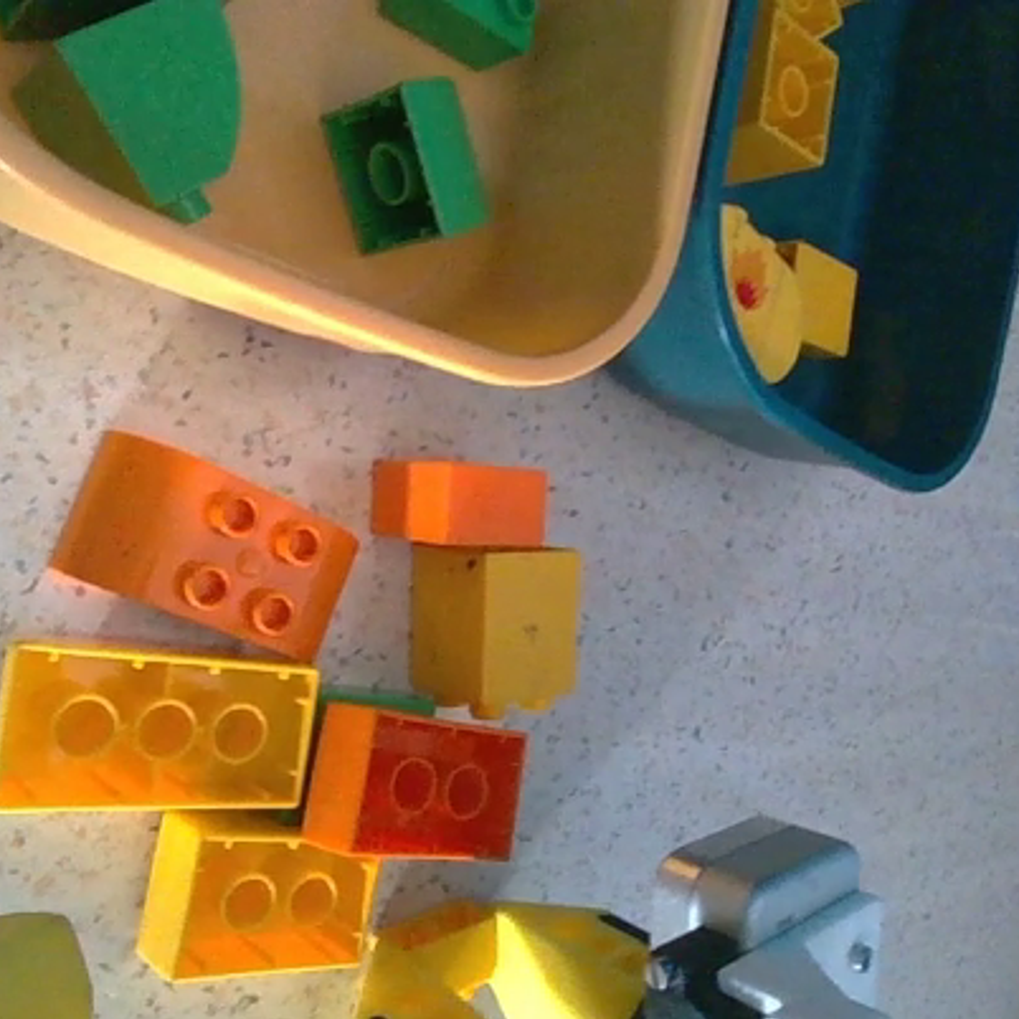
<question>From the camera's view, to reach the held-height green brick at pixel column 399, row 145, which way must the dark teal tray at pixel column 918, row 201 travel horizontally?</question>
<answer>left</answer>
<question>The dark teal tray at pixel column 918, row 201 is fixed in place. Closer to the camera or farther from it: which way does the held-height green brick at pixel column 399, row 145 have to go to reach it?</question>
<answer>farther</answer>
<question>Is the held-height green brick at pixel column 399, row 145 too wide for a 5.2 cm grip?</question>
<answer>nope</answer>
